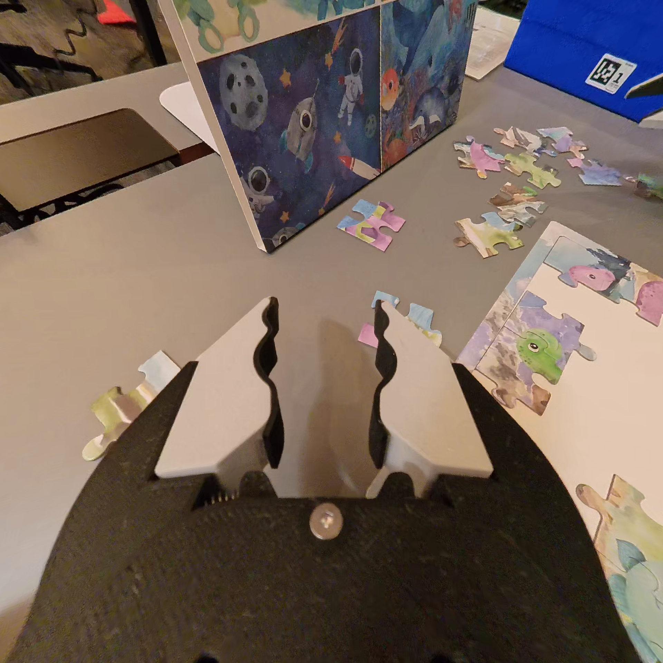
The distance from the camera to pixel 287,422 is 6.4 in.
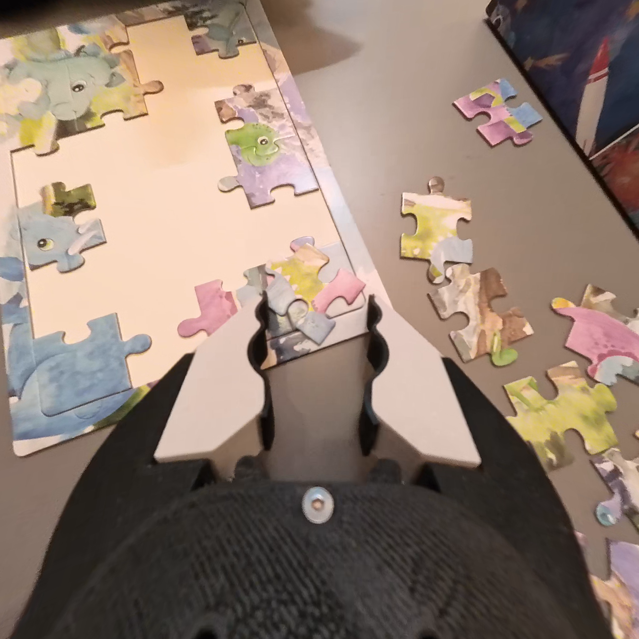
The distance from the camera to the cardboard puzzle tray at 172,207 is 6.8 in.
